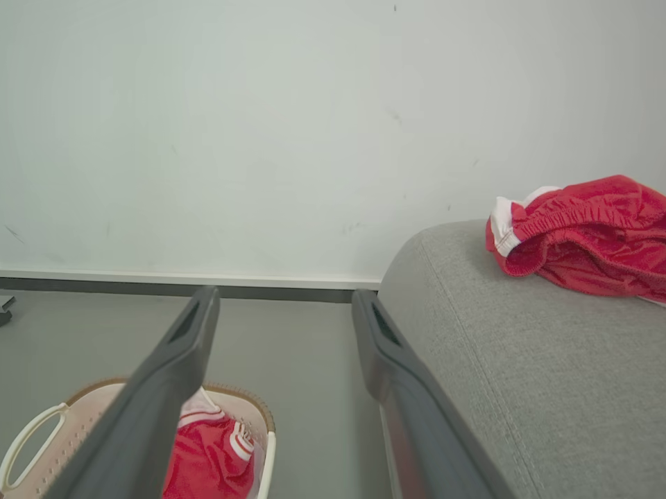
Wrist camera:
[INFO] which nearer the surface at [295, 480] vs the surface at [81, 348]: the surface at [295, 480]
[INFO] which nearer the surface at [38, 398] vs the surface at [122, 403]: the surface at [122, 403]
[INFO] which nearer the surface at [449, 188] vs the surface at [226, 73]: the surface at [226, 73]
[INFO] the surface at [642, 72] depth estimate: 61.0 cm
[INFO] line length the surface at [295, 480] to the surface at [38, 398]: 51.1 cm
